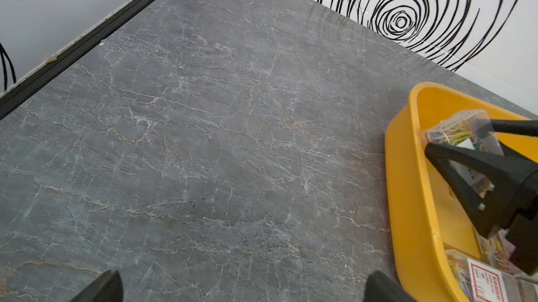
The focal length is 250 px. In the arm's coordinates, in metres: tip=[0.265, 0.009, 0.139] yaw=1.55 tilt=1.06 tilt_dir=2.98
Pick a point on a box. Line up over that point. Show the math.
Box: pixel (490, 289)
Going straight down, the gripper lands at: (202, 297)
Error right in the image ≈ 0.265 m
Error up in the image ≈ 0.007 m
Image right, in the arm's axes = (cos(yaw), sin(yaw)) = (cos(1.55), sin(1.55)) = (0.021, 1.000)
Image up, in the arm's axes = (-sin(yaw), cos(yaw)) = (-1.000, 0.021)
Move = error right × image right + error up × image up = 0.265 × (0.021, 1.000) + 0.007 × (-1.000, 0.021) = (-0.001, 0.265) m
Goal = tip + move = (0.265, 0.009) + (-0.001, 0.265) = (0.264, 0.274) m
Length of the move = √((-0.001)² + 0.265²) = 0.265 m
Lined up before moving (within 0.02 m)? 0.265 ≥ 0.02, so no
